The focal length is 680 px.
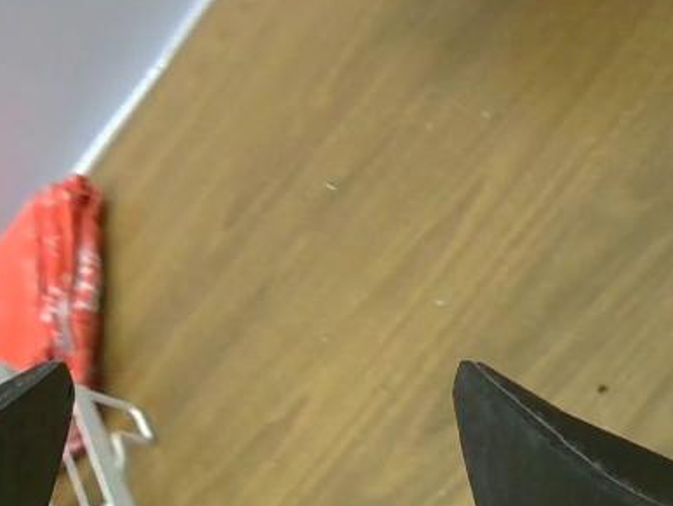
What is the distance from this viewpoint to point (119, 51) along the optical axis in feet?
2.04

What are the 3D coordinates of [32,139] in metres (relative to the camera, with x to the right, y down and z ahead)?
(-0.286, -0.106, 0.626)

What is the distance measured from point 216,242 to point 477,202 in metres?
0.19

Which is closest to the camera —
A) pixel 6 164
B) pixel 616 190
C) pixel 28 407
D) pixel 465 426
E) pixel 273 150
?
pixel 28 407

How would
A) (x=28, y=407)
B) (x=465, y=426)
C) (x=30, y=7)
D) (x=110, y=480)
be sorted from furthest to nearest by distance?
(x=30, y=7), (x=110, y=480), (x=465, y=426), (x=28, y=407)

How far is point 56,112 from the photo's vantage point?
2.043ft

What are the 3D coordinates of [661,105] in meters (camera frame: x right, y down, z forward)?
(0.130, -0.059, 0.284)

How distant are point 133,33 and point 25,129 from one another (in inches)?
5.23

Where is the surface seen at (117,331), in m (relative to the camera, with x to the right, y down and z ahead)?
(-0.158, 0.056, 0.479)

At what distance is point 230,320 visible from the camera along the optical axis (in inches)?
15.83

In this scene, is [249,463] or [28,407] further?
[249,463]

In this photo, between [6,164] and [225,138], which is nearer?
[225,138]

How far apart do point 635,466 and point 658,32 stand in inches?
10.31

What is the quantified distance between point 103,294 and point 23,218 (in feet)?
0.39

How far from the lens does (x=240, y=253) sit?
0.42 metres

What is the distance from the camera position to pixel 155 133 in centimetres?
56.9

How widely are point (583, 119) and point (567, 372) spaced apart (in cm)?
11.4

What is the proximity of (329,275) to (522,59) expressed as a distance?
14.3 cm

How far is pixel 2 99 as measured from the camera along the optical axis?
59.6cm

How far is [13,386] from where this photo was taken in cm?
12.2

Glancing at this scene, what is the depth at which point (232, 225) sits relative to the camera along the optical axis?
44.1 cm

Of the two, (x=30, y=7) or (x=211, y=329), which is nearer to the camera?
(x=211, y=329)

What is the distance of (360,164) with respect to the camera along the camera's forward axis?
38.5 cm
